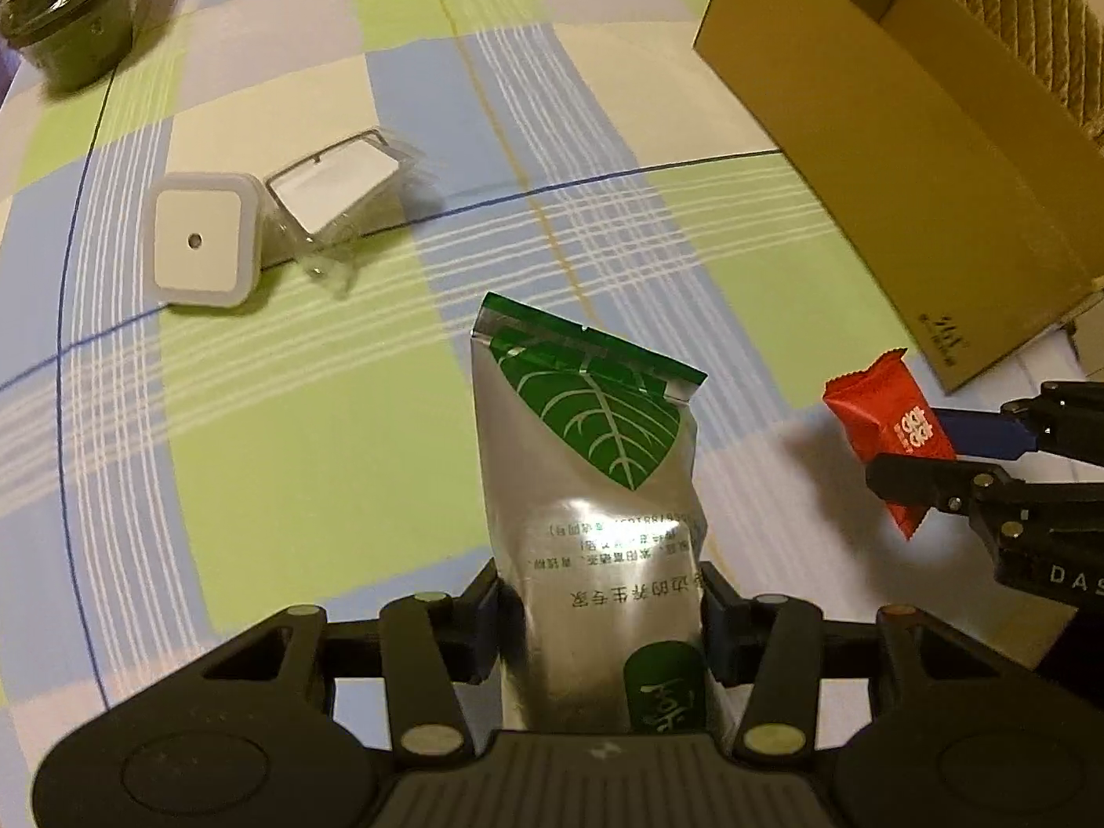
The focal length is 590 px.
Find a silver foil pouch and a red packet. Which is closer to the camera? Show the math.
Silver foil pouch: pixel (586, 425), depth ≈ 15.2 cm
Red packet: pixel (882, 411), depth ≈ 20.6 cm
Compare the depths: 15.2 < 20.6
Closer to the camera: silver foil pouch
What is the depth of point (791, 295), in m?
0.32
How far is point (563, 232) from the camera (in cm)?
30.4
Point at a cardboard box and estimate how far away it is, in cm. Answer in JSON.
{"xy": [969, 191], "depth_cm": 25.1}
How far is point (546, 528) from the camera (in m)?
0.14
